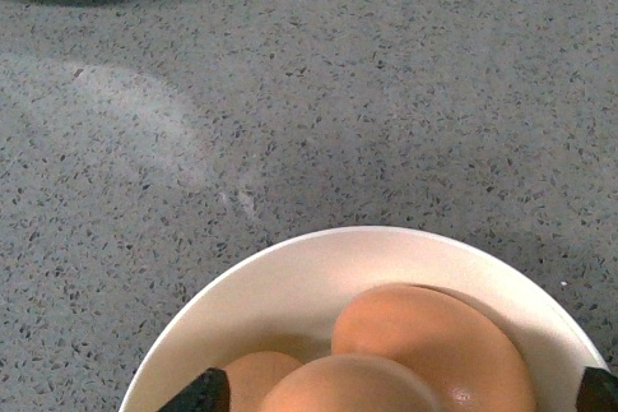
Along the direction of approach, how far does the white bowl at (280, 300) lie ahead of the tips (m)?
Approximately 0.041 m
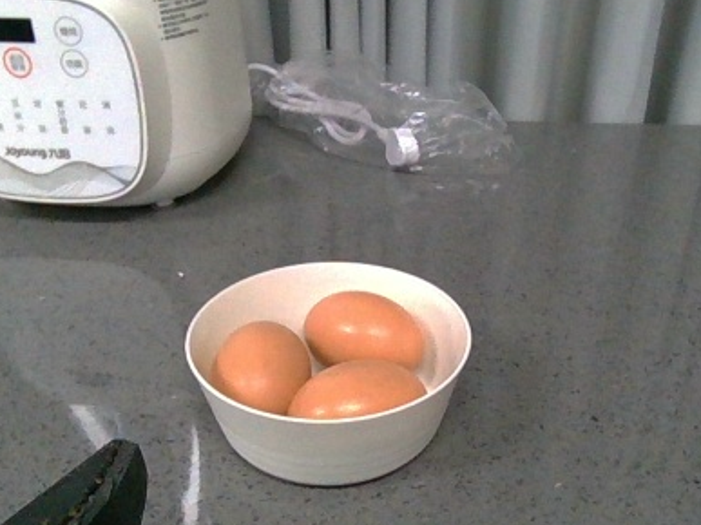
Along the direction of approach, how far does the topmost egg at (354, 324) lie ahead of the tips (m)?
Approximately 0.201 m
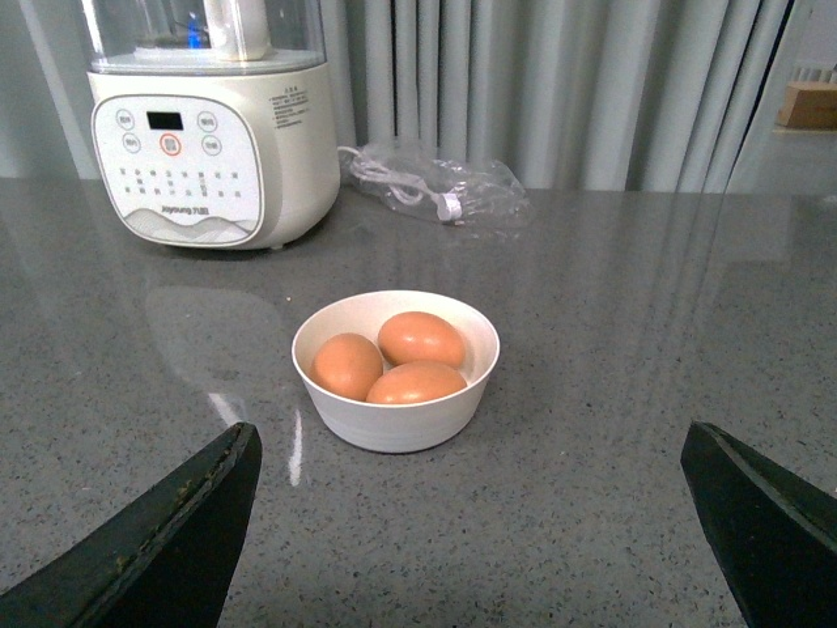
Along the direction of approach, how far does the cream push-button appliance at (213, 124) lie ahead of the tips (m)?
Approximately 0.373 m
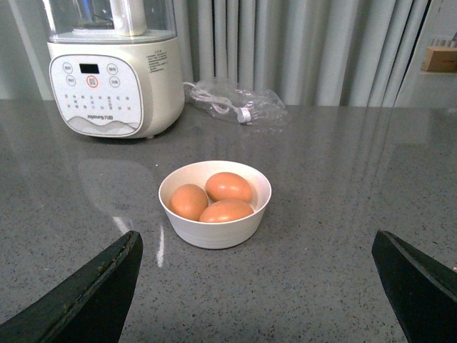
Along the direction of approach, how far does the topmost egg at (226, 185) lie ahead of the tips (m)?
Approximately 0.201 m
